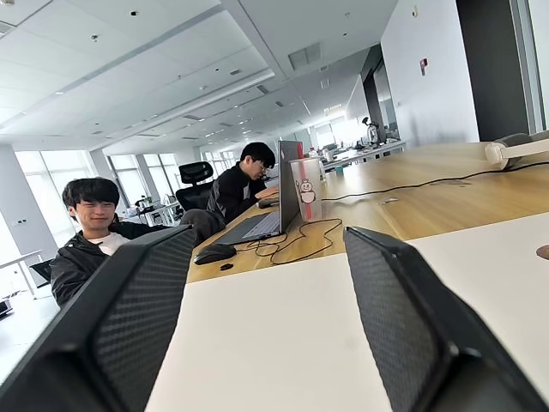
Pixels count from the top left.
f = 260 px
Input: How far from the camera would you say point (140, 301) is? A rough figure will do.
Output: 6 centimetres
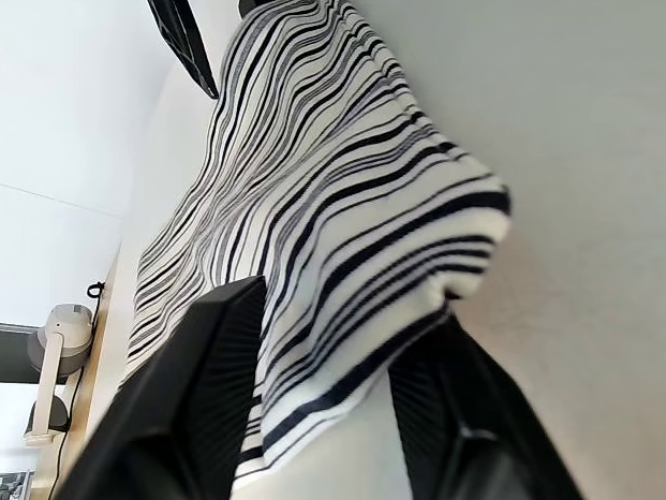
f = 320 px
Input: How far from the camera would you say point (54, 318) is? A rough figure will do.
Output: 63 centimetres
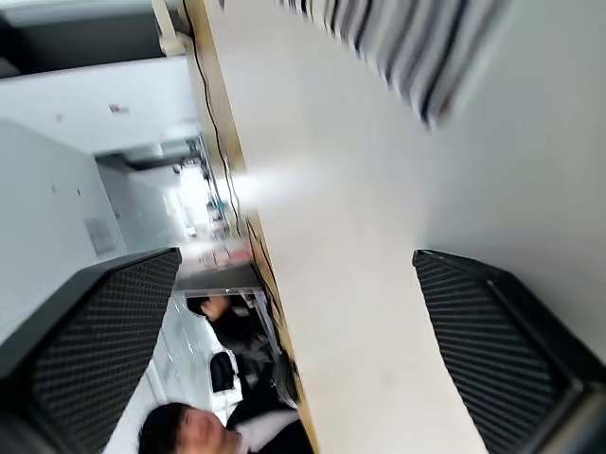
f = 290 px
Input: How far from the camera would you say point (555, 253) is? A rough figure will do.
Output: 6 centimetres
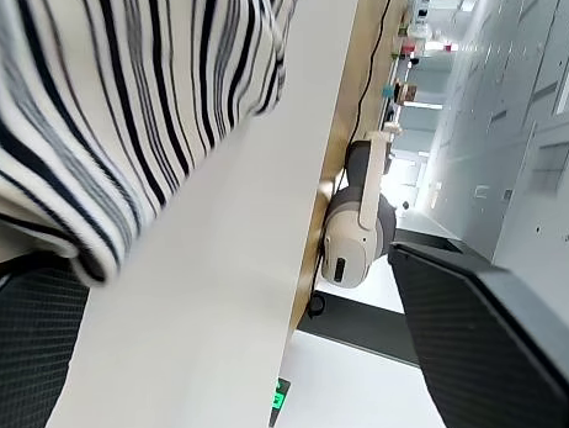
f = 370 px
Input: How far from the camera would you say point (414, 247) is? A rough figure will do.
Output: 9 centimetres
